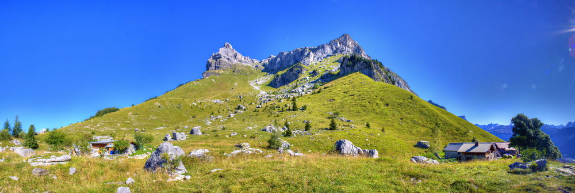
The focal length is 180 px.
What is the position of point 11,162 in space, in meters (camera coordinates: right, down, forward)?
(-21.44, 5.14, 14.36)

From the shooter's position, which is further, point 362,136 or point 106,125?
point 106,125

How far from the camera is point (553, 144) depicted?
5388cm

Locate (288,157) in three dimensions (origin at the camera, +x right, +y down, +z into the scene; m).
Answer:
(0.15, 6.38, 19.33)

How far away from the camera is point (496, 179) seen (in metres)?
10.9

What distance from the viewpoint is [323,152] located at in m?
32.7

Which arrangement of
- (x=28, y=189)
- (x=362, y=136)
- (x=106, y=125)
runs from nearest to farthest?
(x=28, y=189), (x=362, y=136), (x=106, y=125)

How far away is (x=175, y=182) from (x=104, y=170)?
7.69 meters

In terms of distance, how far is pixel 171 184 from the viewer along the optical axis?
37.7 feet

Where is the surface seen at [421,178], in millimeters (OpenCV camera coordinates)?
(8616, 5240, 11852)

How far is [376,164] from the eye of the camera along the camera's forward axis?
15828 millimetres

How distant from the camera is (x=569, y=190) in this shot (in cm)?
854

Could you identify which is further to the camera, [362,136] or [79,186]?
[362,136]

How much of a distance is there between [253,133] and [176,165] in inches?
1418

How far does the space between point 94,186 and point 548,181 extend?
25.3 m

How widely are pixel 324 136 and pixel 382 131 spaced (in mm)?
27585

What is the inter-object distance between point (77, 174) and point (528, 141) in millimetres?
90334

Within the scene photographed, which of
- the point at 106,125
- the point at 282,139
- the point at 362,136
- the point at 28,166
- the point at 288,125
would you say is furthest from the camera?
the point at 106,125

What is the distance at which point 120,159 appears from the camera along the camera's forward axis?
2009 centimetres

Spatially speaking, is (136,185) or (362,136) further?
(362,136)

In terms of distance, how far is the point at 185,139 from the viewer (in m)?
46.6

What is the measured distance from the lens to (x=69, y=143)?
110 ft

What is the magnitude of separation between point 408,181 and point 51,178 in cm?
2306
